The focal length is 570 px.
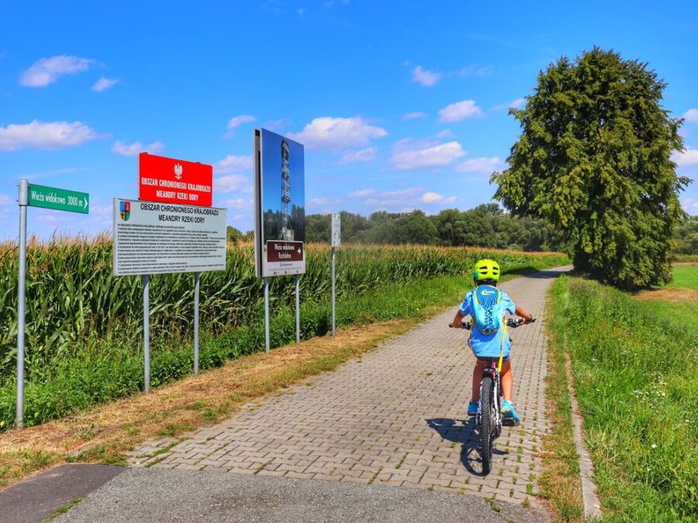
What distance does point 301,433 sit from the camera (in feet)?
19.2

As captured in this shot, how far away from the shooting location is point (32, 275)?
9.01m

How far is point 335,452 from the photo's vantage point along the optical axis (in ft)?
17.2

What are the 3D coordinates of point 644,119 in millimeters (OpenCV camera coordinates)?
(18705, -9011, 36191)

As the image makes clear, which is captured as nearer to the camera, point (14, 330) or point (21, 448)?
point (21, 448)

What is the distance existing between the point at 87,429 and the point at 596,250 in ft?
112

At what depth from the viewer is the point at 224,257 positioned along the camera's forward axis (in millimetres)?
9516

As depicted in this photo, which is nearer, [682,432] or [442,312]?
[682,432]

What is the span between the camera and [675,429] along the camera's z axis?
5.76m

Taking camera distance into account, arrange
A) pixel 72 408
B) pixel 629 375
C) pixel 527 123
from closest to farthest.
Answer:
pixel 72 408 < pixel 629 375 < pixel 527 123

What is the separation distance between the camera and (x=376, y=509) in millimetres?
3987

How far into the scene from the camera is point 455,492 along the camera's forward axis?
4311mm

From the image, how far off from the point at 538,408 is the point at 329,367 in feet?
11.9

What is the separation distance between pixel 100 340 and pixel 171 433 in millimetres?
4097

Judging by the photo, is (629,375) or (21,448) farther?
(629,375)

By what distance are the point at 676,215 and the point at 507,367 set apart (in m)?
36.3

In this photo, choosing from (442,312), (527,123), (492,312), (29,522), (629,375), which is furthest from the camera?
(527,123)

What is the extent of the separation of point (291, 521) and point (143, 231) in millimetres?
5029

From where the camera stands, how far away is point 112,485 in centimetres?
445

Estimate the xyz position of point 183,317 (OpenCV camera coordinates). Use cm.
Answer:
(-310, 105, 1065)

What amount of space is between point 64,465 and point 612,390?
20.4 feet

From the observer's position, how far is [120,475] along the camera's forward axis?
4657 millimetres

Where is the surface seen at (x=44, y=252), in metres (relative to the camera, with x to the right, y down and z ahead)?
(-5.11, -0.15, 9.55)
